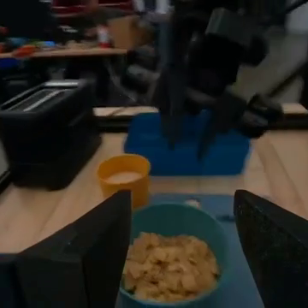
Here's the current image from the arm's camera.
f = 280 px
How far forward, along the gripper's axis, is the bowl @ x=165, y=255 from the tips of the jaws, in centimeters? roughly 17.8 cm
